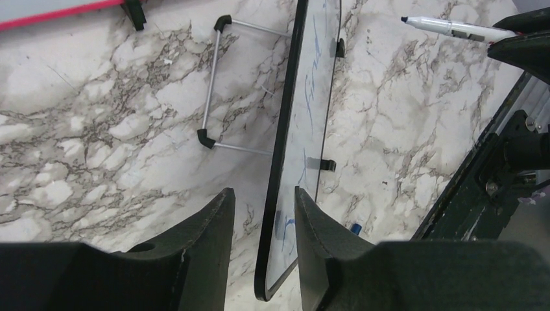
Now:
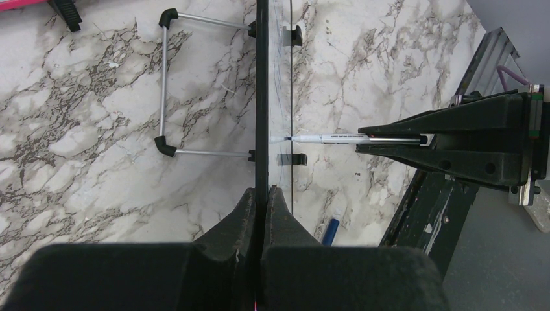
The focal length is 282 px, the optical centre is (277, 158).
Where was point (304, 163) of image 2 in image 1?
[332, 169]
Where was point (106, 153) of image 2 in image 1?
[155, 139]
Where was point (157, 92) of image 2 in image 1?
[203, 89]
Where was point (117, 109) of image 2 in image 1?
[167, 102]
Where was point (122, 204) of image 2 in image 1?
[163, 186]
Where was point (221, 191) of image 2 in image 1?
[252, 185]
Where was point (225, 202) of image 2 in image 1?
[254, 195]
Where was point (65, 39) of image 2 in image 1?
[131, 37]
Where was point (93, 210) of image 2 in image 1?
[139, 189]
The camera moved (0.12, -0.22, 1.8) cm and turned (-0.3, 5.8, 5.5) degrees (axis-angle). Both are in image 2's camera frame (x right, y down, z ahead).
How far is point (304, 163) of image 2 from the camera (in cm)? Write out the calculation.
In image 1: (332, 169)
Lens distortion: small
With the camera's turn undone = (332, 169) rotated by (0.3, -5.8, -5.5) degrees = (304, 163)
Disparity in x = 304 - 304 = 0 px, too small to triangulate
Depth ~ 32.5 cm
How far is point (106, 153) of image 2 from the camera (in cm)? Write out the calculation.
In image 1: (155, 139)
Lens distortion: small
With the camera's turn undone = (155, 139) rotated by (0.3, -5.8, -5.5) degrees = (118, 150)
Disparity in x = 118 - 106 = 12 px
Pixels from centre = 118 - 277 = -159 px
Depth = (focal length * move right - pixels from centre * move ahead) / disparity = (282 * 0.12 - (-159) * 1.8) / 12 = (33.84 - (-286.2)) / 12 = 320.04 / 12 = 26.7 cm
